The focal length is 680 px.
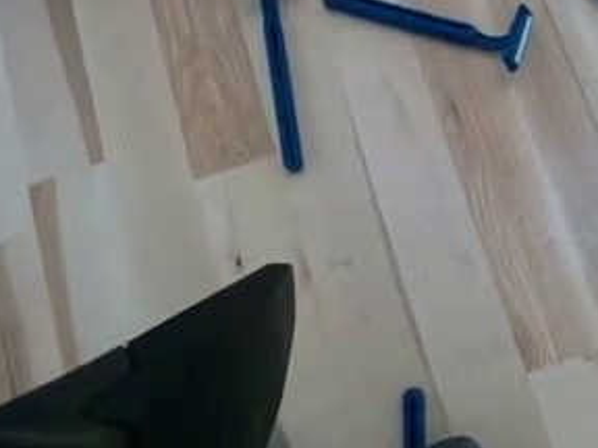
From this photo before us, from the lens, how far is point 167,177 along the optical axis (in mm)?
378

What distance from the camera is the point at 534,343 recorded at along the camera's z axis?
1.052 feet

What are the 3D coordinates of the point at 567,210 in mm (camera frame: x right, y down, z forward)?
(137, -6, 327)

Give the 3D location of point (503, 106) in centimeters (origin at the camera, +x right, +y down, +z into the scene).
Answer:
(10.9, -6.2, 34.3)

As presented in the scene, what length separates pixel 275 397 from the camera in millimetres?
101

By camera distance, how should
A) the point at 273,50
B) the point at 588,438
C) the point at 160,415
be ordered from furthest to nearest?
the point at 273,50 > the point at 588,438 > the point at 160,415

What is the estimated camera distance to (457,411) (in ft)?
1.064

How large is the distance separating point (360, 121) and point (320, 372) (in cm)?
13.1

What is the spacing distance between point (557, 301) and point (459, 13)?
164mm

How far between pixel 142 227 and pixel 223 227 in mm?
44

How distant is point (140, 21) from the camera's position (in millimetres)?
397

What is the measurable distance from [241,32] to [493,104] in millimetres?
146

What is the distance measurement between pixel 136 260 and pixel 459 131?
7.20 inches

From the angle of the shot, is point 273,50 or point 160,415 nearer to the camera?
point 160,415

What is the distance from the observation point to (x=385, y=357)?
0.336 m

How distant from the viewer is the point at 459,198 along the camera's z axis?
13.41 inches

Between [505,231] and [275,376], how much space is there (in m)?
0.257

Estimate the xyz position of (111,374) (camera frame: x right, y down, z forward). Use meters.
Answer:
(-0.019, 0.015, 0.074)

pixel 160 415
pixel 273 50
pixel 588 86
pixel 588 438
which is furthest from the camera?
pixel 273 50

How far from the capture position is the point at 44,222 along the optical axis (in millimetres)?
388

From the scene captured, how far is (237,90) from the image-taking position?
37.7 cm

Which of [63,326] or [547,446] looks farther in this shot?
[63,326]

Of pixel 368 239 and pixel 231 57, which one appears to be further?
pixel 231 57
